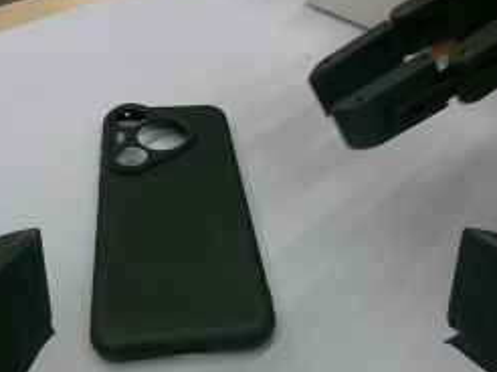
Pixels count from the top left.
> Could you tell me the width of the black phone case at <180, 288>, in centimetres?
Approximately 8 cm.
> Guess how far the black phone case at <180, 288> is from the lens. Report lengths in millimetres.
Close to 196 mm.
